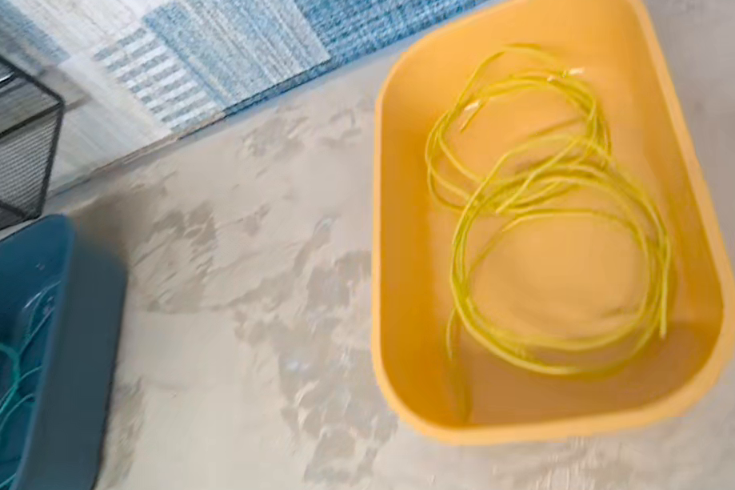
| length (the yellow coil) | 20.3 centimeters. |
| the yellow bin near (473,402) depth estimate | 30.7 centimeters. |
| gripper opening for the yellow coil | 11.5 centimeters. |
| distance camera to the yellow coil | 33.9 centimeters. |
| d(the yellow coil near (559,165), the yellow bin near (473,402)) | 14.6 centimeters. |
